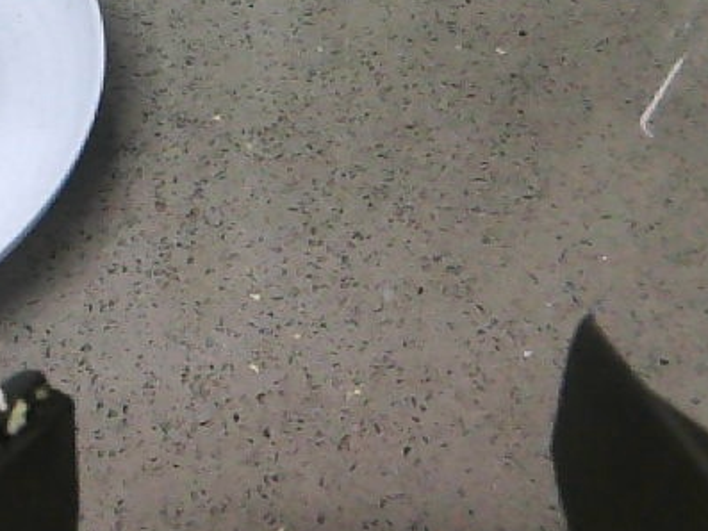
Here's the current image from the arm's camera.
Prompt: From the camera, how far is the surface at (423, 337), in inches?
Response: 11.2

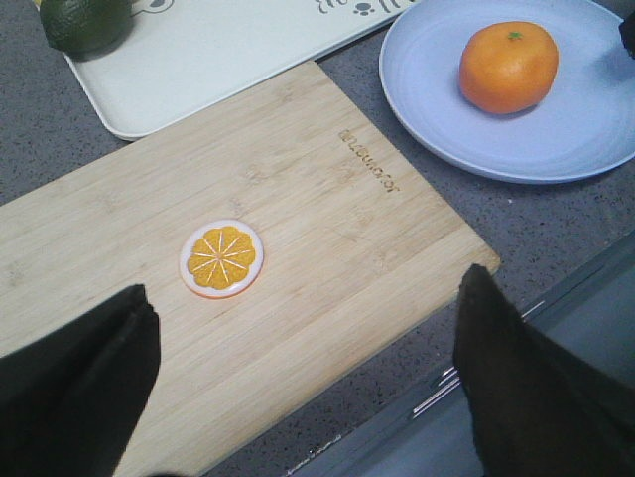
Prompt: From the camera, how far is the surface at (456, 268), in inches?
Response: 12.7

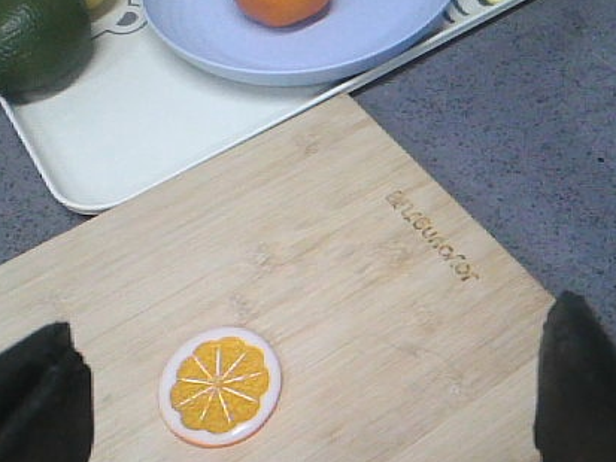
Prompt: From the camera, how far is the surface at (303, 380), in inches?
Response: 13.4

